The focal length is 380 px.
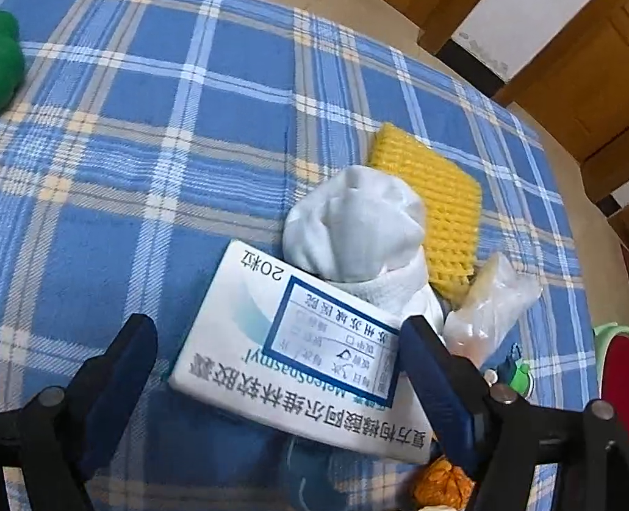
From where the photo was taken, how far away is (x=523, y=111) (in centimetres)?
172.3

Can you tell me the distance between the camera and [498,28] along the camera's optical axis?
4.140 feet

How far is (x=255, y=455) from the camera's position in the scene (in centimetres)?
12.7

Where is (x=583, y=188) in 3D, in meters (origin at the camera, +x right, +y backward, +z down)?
(1.604, -1.779, -0.344)

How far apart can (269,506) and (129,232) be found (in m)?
0.12

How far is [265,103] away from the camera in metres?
0.19

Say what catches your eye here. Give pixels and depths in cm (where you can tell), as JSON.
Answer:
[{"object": "clear bag", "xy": [487, 304]}, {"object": "small green toy keychain", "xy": [518, 372], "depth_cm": 17.2}, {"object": "orange scrap", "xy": [439, 481], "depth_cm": 13.4}, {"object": "white cloth", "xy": [353, 232], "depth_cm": 13.2}, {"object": "blue checked tablecloth", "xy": [102, 207], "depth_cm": 13.4}, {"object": "white medicine box", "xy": [286, 365], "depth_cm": 10.4}]

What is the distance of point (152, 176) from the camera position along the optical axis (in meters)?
0.15

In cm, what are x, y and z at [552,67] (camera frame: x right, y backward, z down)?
(125.9, -147.2, -91.6)

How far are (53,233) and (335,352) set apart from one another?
0.376 ft

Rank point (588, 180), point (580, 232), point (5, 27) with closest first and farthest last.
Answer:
1. point (5, 27)
2. point (580, 232)
3. point (588, 180)

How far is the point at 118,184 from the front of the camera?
140 mm

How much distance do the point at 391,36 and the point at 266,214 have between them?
5.159 feet

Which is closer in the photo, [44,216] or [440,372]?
[440,372]

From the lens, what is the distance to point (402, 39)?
1.43 meters

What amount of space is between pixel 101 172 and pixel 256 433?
0.406 ft

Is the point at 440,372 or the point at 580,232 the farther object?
the point at 580,232

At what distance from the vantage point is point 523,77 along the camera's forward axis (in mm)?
1411
